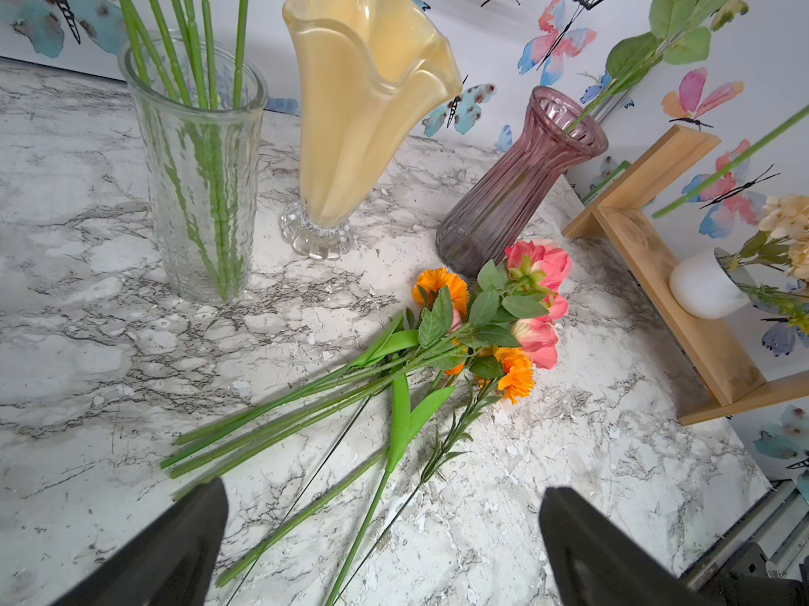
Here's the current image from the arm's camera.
Query: What is the true 3D distance from the long green rose stem @ (729,167) to the pink rose @ (537,259)?
(A) 78.6 cm (B) 48.8 cm
Result: B
Query: What size is the pink rose @ (537,259) along its longest edge?
(A) 2.1 cm (B) 8.3 cm (C) 4.1 cm (D) 16.6 cm
Result: B
Query: Quick one: depth of the pink rose @ (537,259)?
(A) 42.5 cm (B) 10.9 cm (C) 21.5 cm (D) 5.5 cm
Result: A
Query: How far back from the lens is the long green rose stem @ (729,167)?
(A) 60.0 cm (B) 30.1 cm
Result: A
